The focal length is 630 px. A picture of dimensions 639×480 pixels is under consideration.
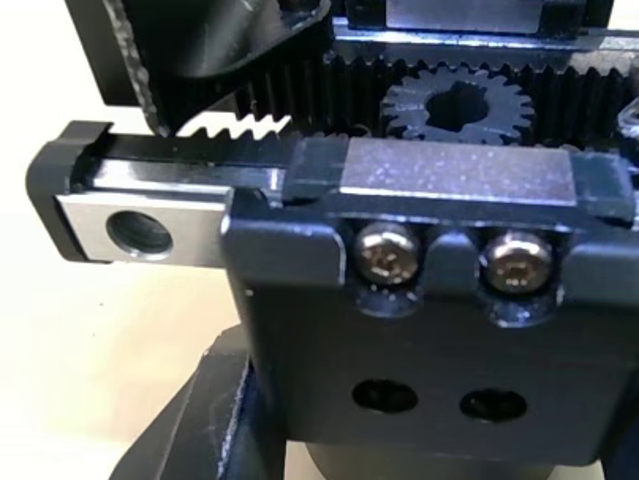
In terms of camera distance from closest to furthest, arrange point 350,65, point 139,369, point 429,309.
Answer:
point 429,309, point 350,65, point 139,369

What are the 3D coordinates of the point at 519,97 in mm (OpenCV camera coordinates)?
(23, -16, 70)

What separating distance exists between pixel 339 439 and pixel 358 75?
4.4 centimetres

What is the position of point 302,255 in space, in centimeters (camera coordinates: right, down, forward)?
(-0.1, 0.1, 5.5)

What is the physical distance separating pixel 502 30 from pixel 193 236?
46 millimetres

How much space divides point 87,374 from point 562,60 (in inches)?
3.69

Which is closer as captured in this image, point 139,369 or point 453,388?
point 453,388

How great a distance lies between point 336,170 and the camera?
0.059 meters

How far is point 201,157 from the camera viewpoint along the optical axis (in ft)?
0.219

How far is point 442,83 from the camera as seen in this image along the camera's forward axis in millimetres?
74

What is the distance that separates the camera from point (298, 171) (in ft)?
0.193

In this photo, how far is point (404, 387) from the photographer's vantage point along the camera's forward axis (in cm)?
6.3

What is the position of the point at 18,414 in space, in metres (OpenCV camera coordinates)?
(-0.052, 0.030, 0.110)

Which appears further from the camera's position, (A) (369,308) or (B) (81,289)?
(B) (81,289)

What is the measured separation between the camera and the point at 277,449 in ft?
0.248

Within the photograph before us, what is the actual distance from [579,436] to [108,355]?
3.40 inches

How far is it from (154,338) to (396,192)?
7.6 centimetres

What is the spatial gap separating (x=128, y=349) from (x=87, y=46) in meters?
0.065

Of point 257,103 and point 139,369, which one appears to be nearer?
point 257,103

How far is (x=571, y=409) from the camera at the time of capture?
59mm

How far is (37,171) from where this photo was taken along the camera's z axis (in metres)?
0.067

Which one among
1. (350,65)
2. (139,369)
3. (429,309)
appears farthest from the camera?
(139,369)

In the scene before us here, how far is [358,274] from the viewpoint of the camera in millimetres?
57
